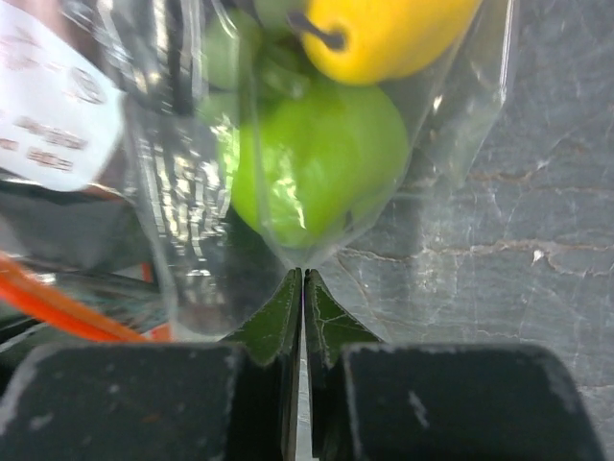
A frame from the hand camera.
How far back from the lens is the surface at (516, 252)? Around 18.7 centimeters.
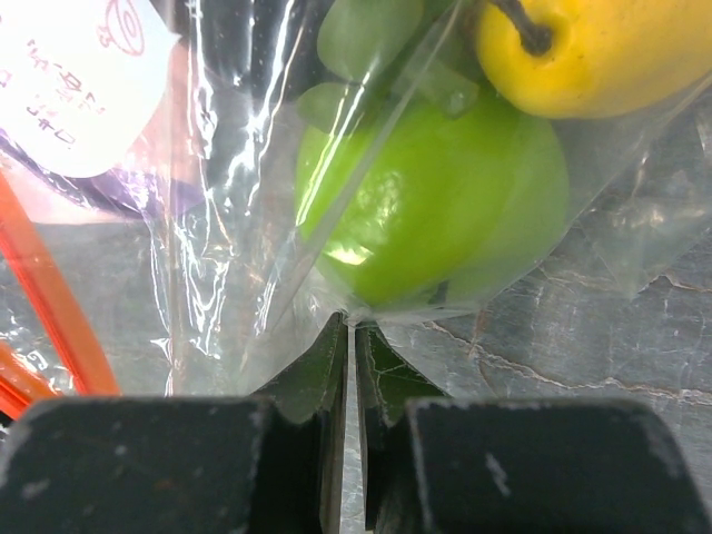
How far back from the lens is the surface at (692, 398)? Around 15.3 centimeters.
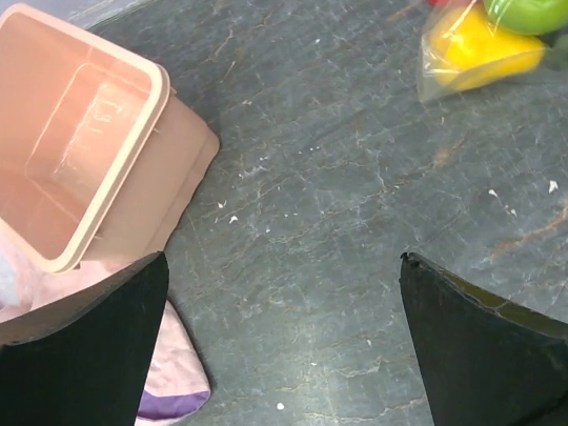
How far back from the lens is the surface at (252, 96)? Around 49.4 centimeters.
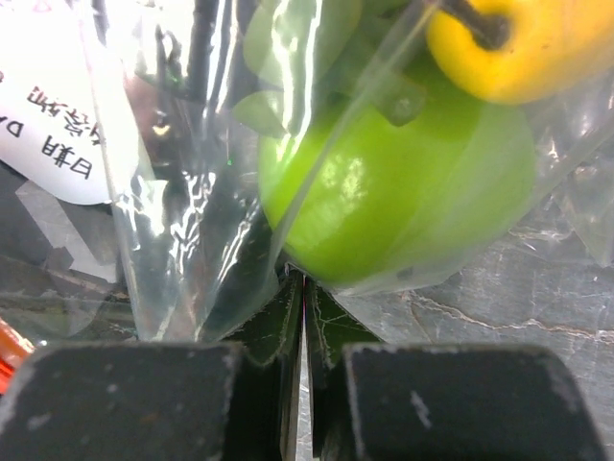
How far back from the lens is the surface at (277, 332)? Around 8.4 centimeters.
